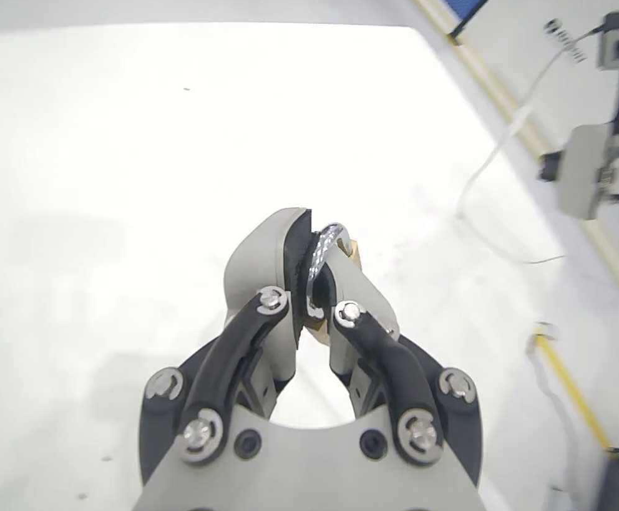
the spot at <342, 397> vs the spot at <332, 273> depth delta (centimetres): 16.7
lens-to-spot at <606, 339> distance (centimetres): 210.8
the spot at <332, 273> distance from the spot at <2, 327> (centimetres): 21.6
